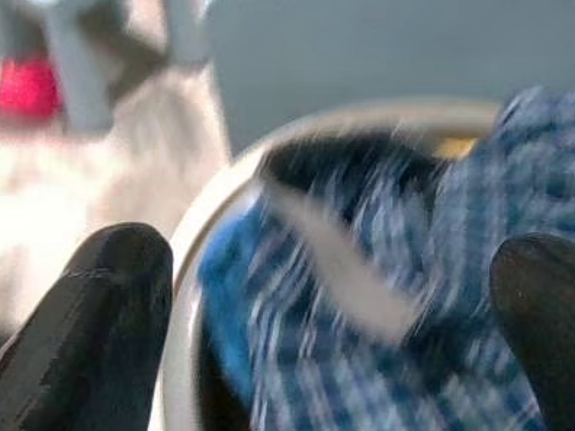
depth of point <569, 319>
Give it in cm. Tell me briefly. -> The depth is 7.8 cm.
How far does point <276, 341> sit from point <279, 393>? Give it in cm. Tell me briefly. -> Somewhere around 2.3 cm.
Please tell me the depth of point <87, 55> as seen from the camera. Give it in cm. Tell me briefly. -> Roughly 98.2 cm.
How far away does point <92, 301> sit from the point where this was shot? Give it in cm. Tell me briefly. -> 7.2 cm.
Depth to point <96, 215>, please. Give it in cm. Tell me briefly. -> Close to 96.8 cm.
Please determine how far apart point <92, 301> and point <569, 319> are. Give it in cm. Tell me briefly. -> 6.2 cm
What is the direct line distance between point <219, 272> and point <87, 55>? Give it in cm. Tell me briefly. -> Looks like 81.8 cm.
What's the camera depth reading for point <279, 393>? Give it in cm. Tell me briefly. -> Approximately 23.7 cm.
